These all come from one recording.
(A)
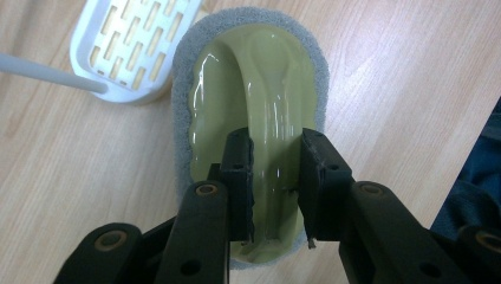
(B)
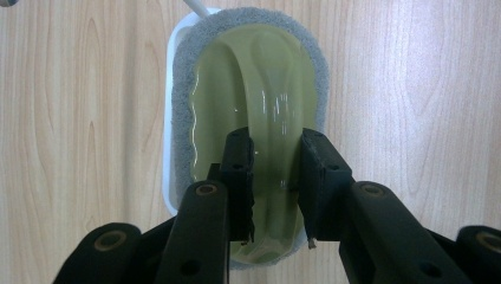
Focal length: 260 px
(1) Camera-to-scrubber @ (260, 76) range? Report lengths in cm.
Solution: Somewhere near 9.7 centimetres.
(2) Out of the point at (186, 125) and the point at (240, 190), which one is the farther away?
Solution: The farther one is the point at (186, 125).
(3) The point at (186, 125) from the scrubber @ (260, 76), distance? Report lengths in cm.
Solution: About 5.1 centimetres apart.
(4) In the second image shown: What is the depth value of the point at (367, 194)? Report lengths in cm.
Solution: It's about 7.0 centimetres away.
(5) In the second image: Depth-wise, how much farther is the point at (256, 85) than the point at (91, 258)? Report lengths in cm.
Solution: 4.4 centimetres, approximately.
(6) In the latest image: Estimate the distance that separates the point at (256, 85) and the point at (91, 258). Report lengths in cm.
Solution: Close to 7.3 centimetres.
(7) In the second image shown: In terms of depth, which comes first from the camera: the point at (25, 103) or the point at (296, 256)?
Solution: The point at (296, 256).
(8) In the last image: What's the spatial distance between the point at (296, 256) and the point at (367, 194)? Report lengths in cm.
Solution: The distance is about 16.5 centimetres.
